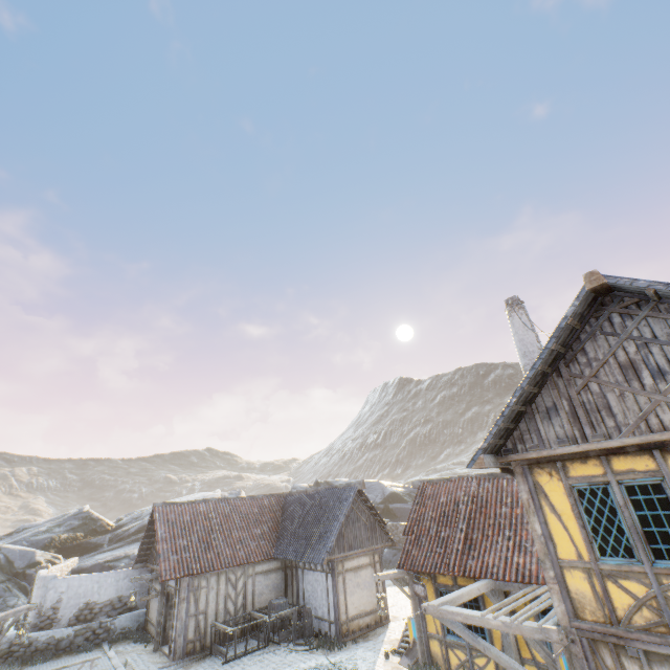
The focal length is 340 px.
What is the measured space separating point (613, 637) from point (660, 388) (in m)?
4.36

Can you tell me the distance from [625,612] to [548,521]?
1.59m

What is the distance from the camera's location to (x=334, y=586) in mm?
14852

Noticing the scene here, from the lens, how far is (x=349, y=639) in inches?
559

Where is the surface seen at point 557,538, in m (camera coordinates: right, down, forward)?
(4.45, 4.07, 6.70)

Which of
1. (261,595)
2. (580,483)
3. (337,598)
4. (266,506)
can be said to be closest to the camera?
(580,483)

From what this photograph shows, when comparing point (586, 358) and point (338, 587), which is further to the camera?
point (338, 587)

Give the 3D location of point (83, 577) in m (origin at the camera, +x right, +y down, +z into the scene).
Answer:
(-13.25, 12.75, 17.62)

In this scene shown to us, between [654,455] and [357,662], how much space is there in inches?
502

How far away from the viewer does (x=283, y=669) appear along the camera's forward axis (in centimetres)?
1231

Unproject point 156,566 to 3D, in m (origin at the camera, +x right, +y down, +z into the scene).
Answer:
(-9.12, 11.84, 17.11)

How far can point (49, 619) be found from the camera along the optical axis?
16.5 metres

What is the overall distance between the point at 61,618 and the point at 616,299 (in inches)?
1030

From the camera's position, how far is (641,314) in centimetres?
618

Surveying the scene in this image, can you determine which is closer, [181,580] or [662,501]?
[662,501]

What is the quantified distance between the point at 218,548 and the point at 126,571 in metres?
6.51

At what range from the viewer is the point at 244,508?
19812 millimetres

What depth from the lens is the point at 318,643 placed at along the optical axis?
45.0 ft

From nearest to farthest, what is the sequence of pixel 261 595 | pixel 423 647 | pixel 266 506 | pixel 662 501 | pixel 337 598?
pixel 662 501 < pixel 423 647 < pixel 337 598 < pixel 261 595 < pixel 266 506

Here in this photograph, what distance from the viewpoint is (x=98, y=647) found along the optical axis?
636 inches

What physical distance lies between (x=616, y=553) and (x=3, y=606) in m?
31.8

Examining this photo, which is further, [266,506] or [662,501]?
[266,506]

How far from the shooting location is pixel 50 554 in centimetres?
2458
